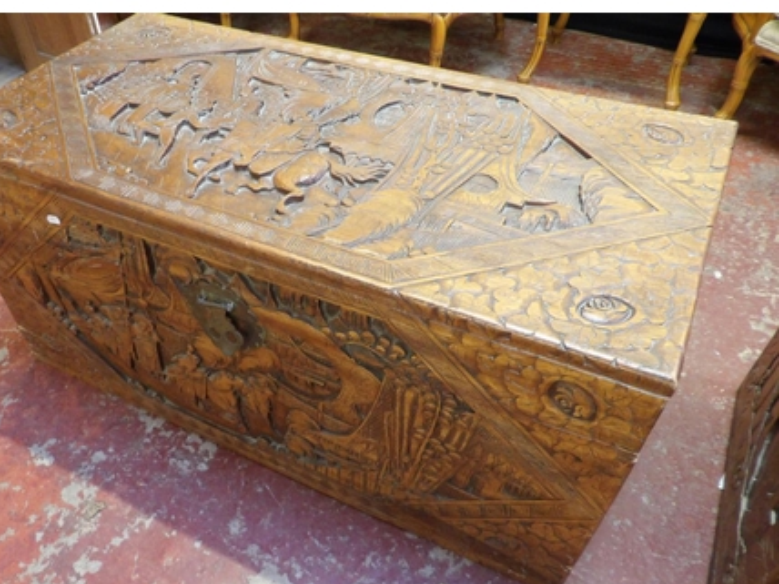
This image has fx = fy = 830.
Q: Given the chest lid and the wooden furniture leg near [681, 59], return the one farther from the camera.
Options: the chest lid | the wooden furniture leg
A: the wooden furniture leg
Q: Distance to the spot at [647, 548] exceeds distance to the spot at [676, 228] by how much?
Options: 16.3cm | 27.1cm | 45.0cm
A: 16.3cm
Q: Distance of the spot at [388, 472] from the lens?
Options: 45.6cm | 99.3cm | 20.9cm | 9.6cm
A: 99.3cm
